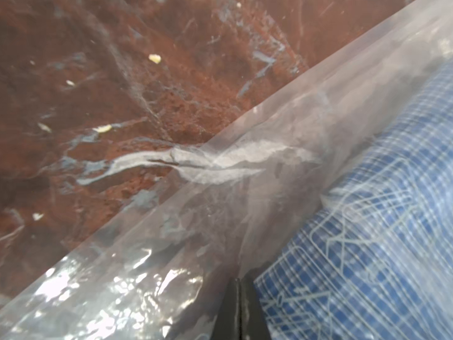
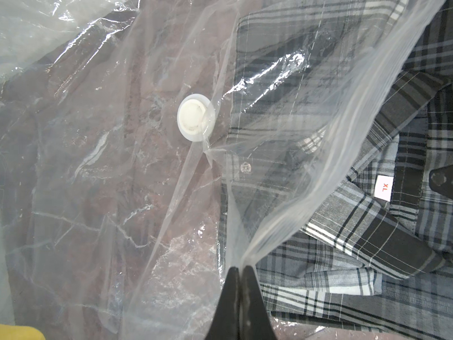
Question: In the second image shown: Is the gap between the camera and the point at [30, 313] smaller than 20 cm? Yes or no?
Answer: No

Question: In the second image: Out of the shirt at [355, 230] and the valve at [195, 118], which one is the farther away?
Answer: valve

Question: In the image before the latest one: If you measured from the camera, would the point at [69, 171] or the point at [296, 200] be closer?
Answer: point at [69, 171]

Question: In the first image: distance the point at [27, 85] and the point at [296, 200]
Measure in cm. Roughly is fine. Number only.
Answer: 13

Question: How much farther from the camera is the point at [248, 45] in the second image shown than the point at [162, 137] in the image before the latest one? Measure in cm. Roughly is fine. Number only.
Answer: 11

